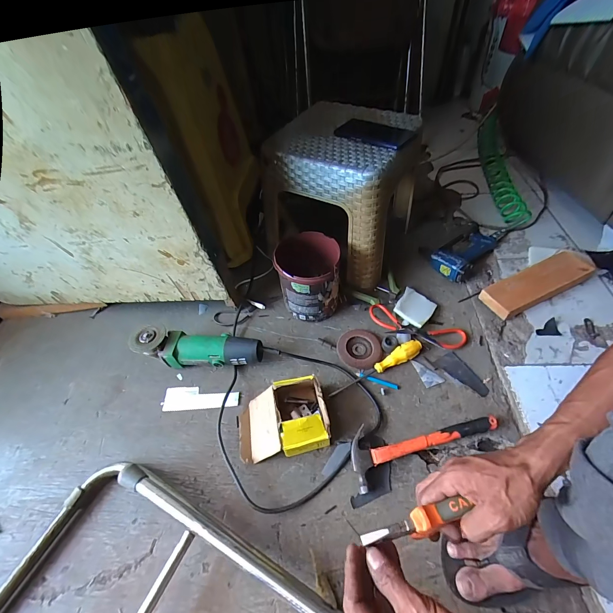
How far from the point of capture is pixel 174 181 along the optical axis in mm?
632

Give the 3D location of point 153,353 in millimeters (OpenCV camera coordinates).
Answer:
(-313, 96, 618)

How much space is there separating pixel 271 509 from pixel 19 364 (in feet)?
2.16

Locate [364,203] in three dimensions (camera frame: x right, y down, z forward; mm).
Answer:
(111, -197, 577)

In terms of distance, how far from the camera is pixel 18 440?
0.58 m

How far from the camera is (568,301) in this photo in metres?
0.68

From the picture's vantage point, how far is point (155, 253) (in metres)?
0.58

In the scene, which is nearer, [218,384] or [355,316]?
[218,384]

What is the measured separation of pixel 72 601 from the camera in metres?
0.44

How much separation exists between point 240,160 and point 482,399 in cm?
76.6

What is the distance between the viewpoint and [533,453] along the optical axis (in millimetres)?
314

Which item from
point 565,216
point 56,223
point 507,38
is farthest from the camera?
point 507,38

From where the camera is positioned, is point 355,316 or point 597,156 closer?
point 355,316

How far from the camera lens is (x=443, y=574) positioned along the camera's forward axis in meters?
0.41

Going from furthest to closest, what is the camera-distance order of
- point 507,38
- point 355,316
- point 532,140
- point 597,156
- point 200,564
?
point 507,38
point 532,140
point 597,156
point 355,316
point 200,564

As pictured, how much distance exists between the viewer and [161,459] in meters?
0.55

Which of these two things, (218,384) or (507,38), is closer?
(218,384)

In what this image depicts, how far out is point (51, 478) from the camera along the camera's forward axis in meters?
0.54

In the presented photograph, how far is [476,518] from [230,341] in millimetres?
472

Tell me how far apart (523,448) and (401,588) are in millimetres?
186

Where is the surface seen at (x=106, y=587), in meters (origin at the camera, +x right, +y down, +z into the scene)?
(-0.296, 0.415, 0.446)

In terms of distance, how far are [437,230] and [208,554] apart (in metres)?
0.91

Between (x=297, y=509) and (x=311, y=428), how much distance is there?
12.8cm
